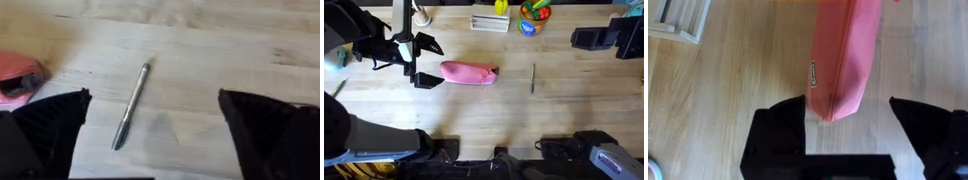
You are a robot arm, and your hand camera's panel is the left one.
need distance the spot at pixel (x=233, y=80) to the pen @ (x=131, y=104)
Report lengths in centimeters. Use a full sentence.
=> As the crow flies, the spot at pixel (x=233, y=80) to the pen @ (x=131, y=104) is 16.4cm.
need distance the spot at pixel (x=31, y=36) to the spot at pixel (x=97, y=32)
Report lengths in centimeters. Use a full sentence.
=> As the crow flies, the spot at pixel (x=31, y=36) to the spot at pixel (x=97, y=32) is 11.6cm.
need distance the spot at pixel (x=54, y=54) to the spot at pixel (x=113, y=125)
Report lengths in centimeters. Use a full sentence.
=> As the crow flies, the spot at pixel (x=54, y=54) to the spot at pixel (x=113, y=125) is 15.6cm.
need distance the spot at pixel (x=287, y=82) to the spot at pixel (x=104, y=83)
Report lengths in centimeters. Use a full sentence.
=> As the crow flies, the spot at pixel (x=287, y=82) to the spot at pixel (x=104, y=83) is 28.6cm.
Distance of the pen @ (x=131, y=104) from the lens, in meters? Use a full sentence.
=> Measured from the camera, the pen @ (x=131, y=104) is 0.452m away.
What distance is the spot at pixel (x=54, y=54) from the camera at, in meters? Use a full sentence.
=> The distance between the lens and the spot at pixel (x=54, y=54) is 0.482m.
